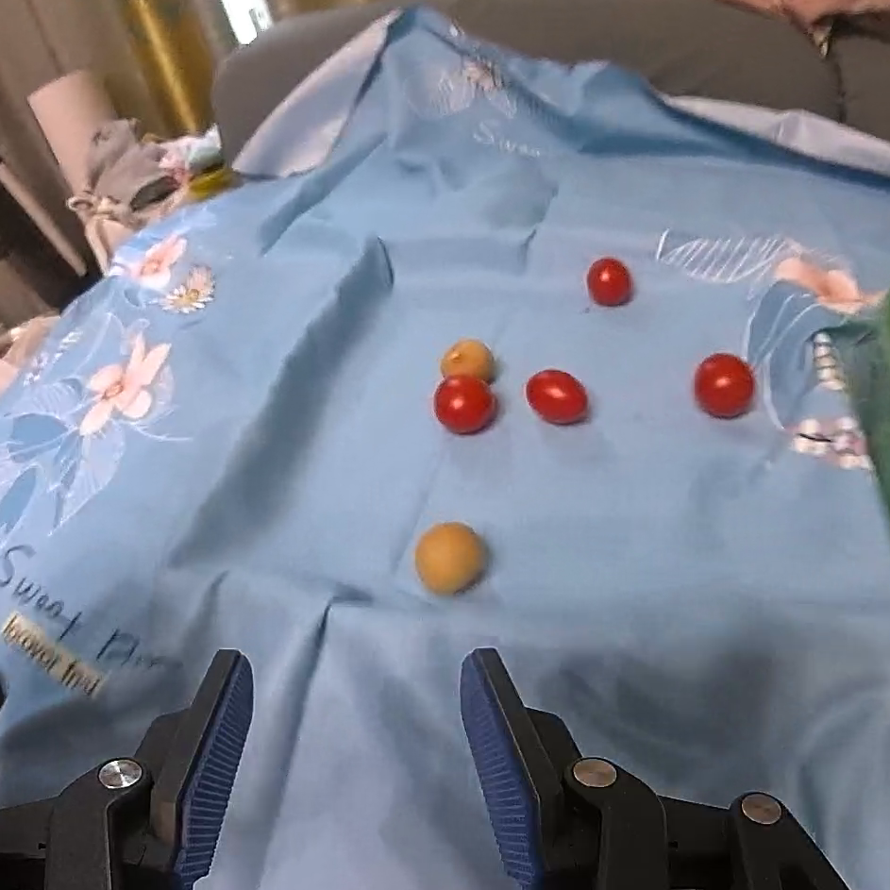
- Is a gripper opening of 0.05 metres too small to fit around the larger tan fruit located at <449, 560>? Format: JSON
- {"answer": false}
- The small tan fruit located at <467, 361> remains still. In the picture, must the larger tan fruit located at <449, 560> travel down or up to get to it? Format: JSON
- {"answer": "up"}
